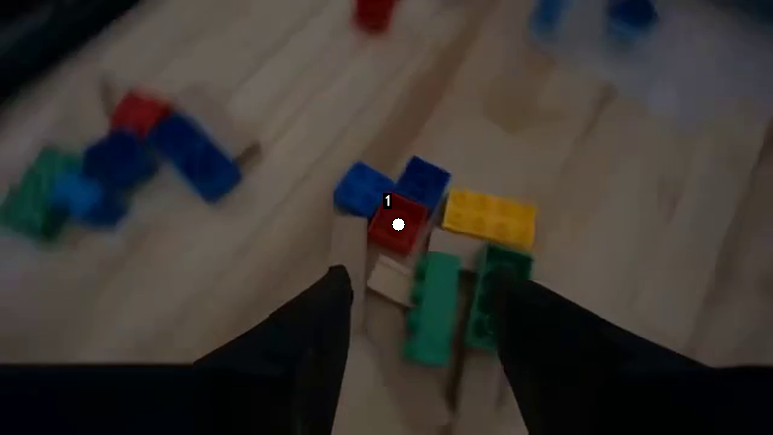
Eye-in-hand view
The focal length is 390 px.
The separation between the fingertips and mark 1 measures 158 millimeters.
